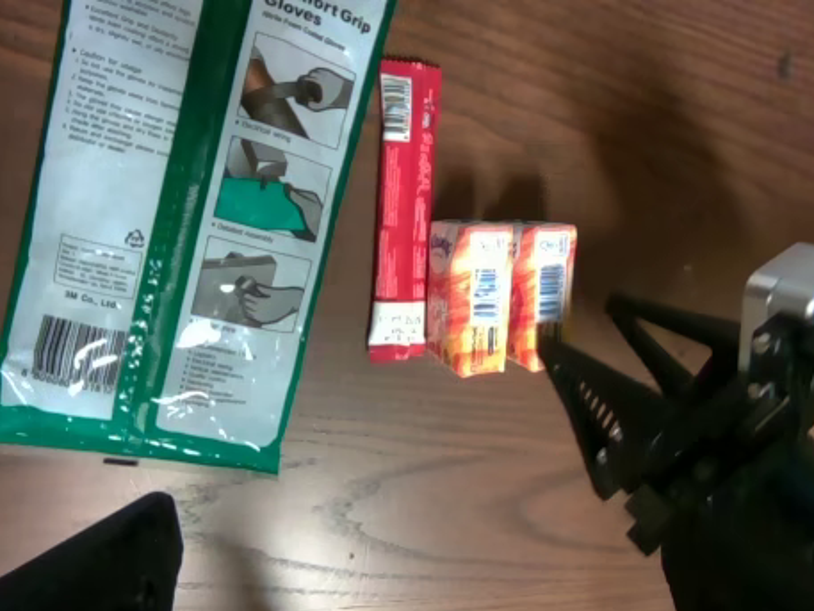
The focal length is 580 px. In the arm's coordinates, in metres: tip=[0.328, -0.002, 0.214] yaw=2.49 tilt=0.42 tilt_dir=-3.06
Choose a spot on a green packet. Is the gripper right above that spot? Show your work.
Green packet: at (205, 113)
Going straight down, the gripper lands at: (285, 317)
Offset right in the picture ≈ -0.033 m
Offset up in the picture ≈ 0.097 m
Picture right, in the arm's axes = (cos(yaw), sin(yaw)) = (cos(2.49), sin(2.49)) = (-0.795, 0.606)
Picture up, in the arm's axes = (-sin(yaw), cos(yaw)) = (-0.606, -0.795)
Move = offset right × picture right + offset up × picture up = -0.033 × (-0.795, 0.606) + 0.097 × (-0.606, -0.795) = (-0.033, -0.097) m
Target = tip + move = (0.328, -0.002) + (-0.033, -0.097) = (0.295, -0.099) m
Distance to move = √((-0.033)² + (-0.097)²) = 0.102 m
Lined up (within 0.02 m)? 0.102 ≥ 0.02, so no
